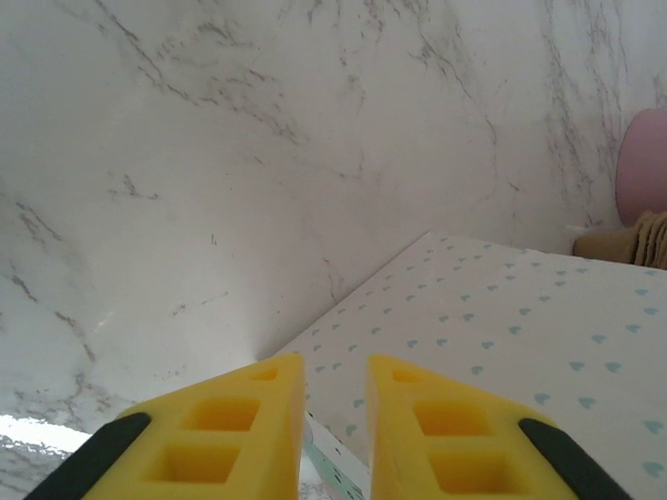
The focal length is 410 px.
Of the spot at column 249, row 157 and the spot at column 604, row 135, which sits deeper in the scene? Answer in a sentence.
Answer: The farther one is the spot at column 604, row 135.
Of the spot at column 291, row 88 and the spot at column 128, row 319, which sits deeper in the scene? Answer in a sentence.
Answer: The farther one is the spot at column 291, row 88.
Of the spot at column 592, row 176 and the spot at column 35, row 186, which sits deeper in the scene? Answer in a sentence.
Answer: The farther one is the spot at column 592, row 176.
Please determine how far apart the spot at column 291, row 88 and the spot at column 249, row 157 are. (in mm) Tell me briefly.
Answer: Straight line: 33 mm.
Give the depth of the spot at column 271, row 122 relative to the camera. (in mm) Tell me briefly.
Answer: Roughly 156 mm from the viewpoint.
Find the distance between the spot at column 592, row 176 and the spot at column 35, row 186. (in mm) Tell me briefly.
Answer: Just about 343 mm.
